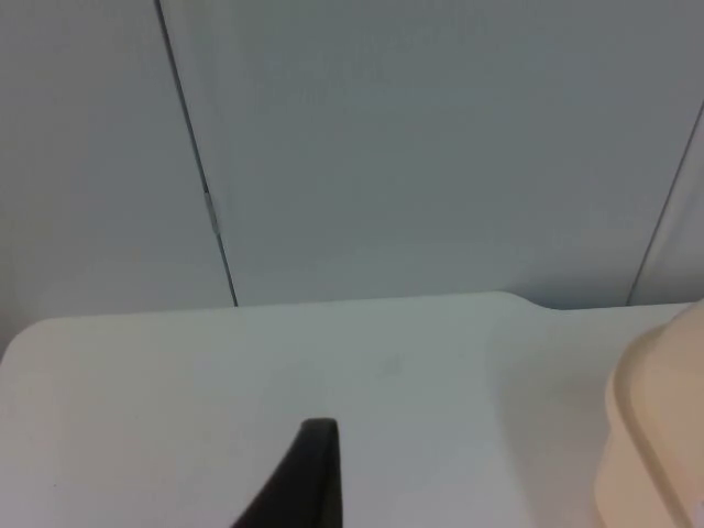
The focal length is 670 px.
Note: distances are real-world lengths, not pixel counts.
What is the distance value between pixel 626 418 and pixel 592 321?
24.2 centimetres

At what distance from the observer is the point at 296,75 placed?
49.7cm

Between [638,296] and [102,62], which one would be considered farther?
[638,296]

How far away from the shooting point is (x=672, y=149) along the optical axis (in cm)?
56.6

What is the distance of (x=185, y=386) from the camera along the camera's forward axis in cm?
61.3

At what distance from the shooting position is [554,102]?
1.734 ft

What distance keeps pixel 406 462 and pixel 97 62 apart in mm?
383

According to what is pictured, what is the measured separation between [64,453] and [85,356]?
0.104 meters

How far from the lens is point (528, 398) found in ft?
1.940

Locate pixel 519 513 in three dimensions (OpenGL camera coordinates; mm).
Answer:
(124, -180, -517)

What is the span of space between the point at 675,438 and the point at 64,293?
53.9 cm

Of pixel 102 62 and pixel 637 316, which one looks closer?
pixel 102 62

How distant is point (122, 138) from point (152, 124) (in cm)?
2.7

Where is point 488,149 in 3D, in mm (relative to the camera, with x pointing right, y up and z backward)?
(109, 105, -557)

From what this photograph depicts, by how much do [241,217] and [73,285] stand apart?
186 millimetres

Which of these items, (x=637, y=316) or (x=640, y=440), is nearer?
(x=640, y=440)

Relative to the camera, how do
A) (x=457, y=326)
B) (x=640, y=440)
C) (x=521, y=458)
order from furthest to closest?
(x=457, y=326) → (x=521, y=458) → (x=640, y=440)

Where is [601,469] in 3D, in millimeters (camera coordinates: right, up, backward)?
(178, -141, -496)

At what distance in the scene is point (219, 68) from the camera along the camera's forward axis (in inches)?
19.26

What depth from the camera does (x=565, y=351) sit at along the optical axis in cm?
62.9

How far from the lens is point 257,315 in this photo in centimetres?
67.4

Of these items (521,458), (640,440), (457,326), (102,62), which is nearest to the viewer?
(640,440)

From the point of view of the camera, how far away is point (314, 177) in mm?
567
